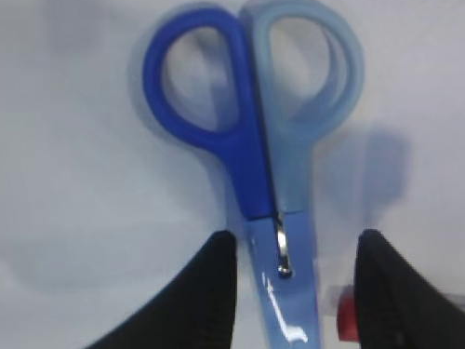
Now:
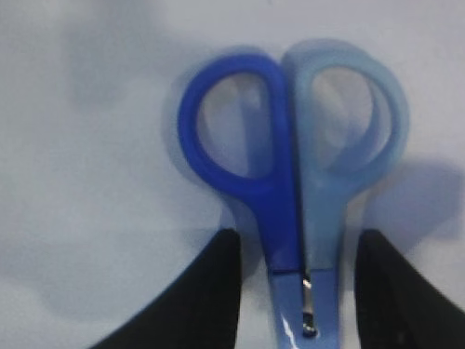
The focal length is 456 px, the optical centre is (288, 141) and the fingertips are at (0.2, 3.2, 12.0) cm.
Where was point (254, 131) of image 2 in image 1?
[217, 86]
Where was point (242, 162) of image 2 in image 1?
[209, 117]
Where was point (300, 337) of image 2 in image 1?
[276, 278]
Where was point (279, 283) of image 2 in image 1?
[253, 229]
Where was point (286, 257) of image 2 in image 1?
[259, 203]
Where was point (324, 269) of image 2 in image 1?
[295, 211]
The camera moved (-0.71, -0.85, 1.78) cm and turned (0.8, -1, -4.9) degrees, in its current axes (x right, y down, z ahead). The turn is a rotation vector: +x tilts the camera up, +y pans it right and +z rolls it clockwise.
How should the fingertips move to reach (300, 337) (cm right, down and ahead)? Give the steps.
Match in image 1: (276, 278)
Lens distortion: small
Corrected for the turn = (276, 278) rotated by (-0.8, 1, 4.9) degrees = (272, 284)
Disparity in y = 284 − 337 = -53 px
Pixels from centre = 284 − 141 = 143 px
Depth = (focal length × move down − pixels from centre × move ahead) ÷ disparity = (456 × (-0.85) − 143 × 1.78) ÷ (-53) = (-387.6 − 254.54) ÷ (-53) = -642.14 ÷ (-53) = 12.1 cm
Right of the camera = (x − centre x) × depth ÷ focal length = (300 − 288) × 12.1 ÷ 456 = 0.3 cm
Down from the camera = (y − centre y) × depth ÷ focal length = (337 − 141) × 12.1 ÷ 456 = 5.2 cm
From the fingertips = (right, down, depth) − fingertips = (0.3, 5.2, 12.1) − (0.2, 3.2, 12.0) = (0.1, 2.0, 0.1) cm
Would closing now pinch that exact spot? no
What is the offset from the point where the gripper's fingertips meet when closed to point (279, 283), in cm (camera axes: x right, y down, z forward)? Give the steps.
Match in image 1: (253, 229)
Lens distortion: small
Corrected for the turn = (253, 229) rotated by (-0.8, 1, 4.9) degrees = (253, 233)
Disparity in y = 233 − 283 = -50 px
Pixels from centre = 233 − 141 = 92 px
Depth = (focal length × move down − pixels from centre × move ahead) ÷ disparity = (456 × (-0.85) − 92 × 1.78) ÷ (-50) = (-387.6 − 163.76) ÷ (-50) = -551.36 ÷ (-50) = 11.0 cm
Right of the camera = (x − centre x) × depth ÷ focal length = (279 − 288) × 11.0 ÷ 456 = -0.2 cm
Down from the camera = (y − centre y) × depth ÷ focal length = (283 − 141) × 11.0 ÷ 456 = 3.4 cm
From the fingertips = (right, down, depth) − fingertips = (-0.2, 3.4, 11.0) − (0.2, 3.2, 12.0) = (-0.4, 0.2, -1.0) cm
Would closing now pinch that exact spot? yes
